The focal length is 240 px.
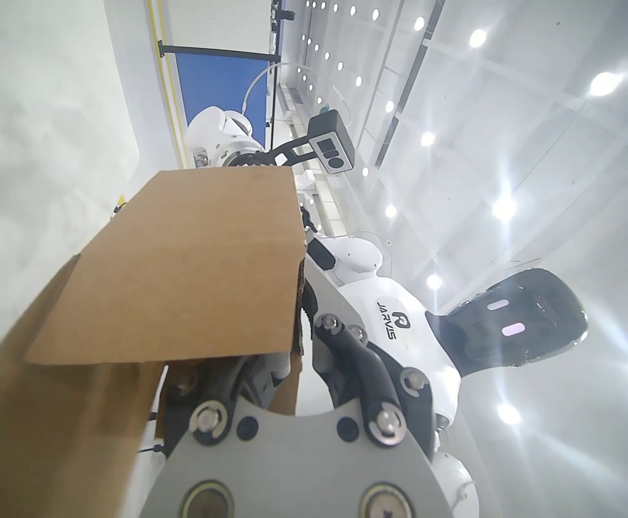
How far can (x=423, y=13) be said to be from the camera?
3804mm

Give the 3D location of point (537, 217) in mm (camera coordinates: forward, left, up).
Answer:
(3545, -3822, 751)

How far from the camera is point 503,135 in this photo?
3.549m

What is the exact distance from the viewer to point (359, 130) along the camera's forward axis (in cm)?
614.7

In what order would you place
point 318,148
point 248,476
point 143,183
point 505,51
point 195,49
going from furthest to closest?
point 505,51 → point 195,49 → point 143,183 → point 318,148 → point 248,476

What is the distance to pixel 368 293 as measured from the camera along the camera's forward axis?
17.68 inches

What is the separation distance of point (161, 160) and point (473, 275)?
16.671 feet

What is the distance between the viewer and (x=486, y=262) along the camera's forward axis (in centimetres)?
401.3

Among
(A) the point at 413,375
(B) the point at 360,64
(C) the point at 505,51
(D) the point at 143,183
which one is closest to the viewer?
(A) the point at 413,375

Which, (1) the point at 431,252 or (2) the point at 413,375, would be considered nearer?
(2) the point at 413,375

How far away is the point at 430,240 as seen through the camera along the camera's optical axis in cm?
472.0

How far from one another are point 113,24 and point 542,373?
18.848ft

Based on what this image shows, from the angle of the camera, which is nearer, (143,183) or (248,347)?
(248,347)

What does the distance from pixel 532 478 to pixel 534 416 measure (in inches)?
34.72

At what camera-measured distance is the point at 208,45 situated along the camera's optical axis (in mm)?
2195

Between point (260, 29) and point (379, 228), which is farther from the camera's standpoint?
point (379, 228)

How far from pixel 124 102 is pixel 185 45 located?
260.4cm

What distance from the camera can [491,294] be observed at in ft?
1.485

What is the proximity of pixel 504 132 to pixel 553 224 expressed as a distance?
5.387ft

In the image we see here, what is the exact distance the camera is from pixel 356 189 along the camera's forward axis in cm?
665.3

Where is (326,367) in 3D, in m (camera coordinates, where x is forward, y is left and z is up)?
(0.085, -0.009, -0.038)

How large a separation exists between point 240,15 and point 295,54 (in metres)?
5.555

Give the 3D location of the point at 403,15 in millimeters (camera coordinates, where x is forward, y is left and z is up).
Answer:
(4123, -1974, 4751)
